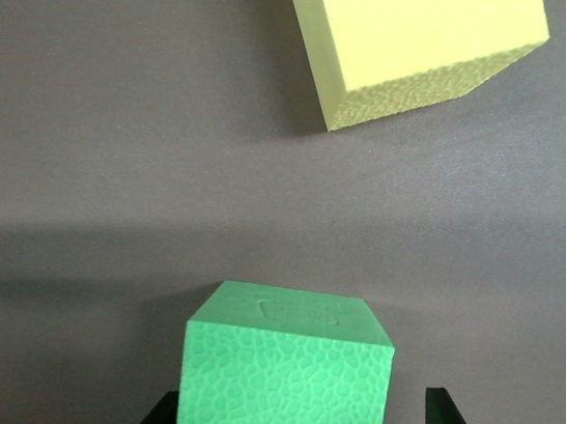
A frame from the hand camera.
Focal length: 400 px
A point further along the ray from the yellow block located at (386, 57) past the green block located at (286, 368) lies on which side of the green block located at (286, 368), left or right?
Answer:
Left
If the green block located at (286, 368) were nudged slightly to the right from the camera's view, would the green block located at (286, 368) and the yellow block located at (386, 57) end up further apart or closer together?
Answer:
Closer together
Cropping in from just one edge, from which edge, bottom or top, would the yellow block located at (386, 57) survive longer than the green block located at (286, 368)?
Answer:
Bottom
